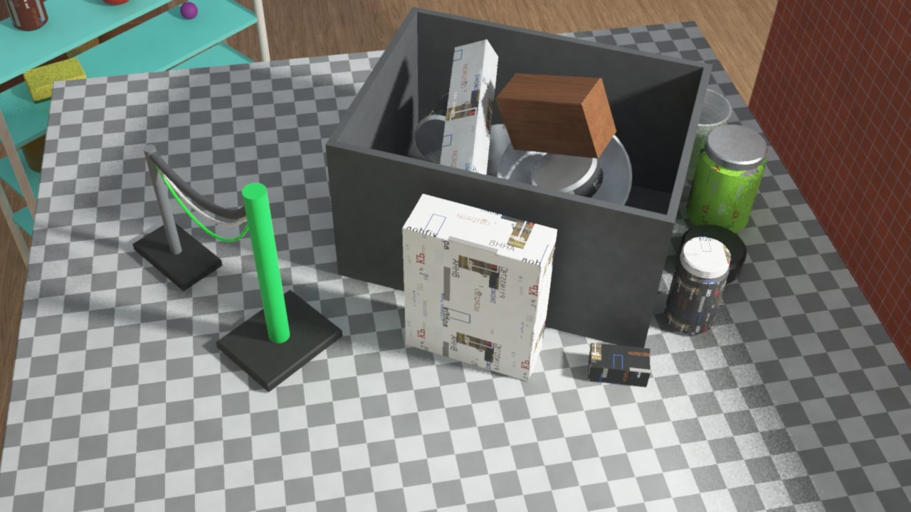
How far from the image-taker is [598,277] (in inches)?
46.07

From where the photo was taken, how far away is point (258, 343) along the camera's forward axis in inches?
47.87

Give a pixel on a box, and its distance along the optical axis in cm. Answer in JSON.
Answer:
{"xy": [619, 365], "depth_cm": 118.4}

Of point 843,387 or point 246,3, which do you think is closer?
point 843,387

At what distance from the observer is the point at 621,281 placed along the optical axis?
3.814ft

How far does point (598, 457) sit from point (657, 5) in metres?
2.461

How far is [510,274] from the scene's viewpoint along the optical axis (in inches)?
42.59

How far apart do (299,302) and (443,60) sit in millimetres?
392

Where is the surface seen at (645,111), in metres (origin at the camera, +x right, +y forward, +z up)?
(0.252, 1.344, 0.192)

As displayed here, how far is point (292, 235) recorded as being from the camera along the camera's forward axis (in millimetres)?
1363

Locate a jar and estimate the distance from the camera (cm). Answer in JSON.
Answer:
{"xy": [727, 177], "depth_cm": 129.7}

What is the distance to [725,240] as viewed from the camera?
1.322m

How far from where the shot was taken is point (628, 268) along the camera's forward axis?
1145 millimetres

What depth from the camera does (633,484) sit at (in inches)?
43.64

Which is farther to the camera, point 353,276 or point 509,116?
point 353,276

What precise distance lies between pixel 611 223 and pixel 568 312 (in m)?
0.164

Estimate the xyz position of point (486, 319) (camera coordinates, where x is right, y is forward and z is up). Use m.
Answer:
(0.035, 1.149, -0.072)

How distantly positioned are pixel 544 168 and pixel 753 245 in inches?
12.80
